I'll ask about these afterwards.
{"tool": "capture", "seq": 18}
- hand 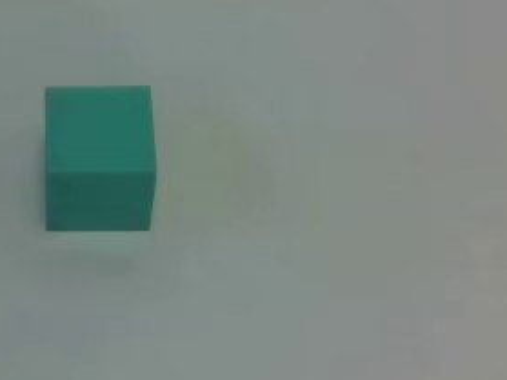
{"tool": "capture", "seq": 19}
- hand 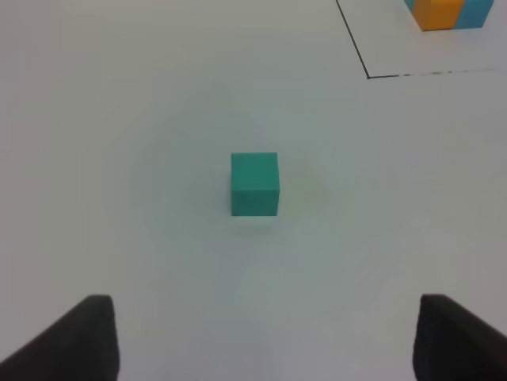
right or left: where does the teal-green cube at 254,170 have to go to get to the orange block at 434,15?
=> Right.
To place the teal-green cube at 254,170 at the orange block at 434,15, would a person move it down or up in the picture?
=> Up.
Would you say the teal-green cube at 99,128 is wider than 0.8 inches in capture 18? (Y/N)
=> Y.
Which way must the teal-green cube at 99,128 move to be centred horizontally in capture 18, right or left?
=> Right.
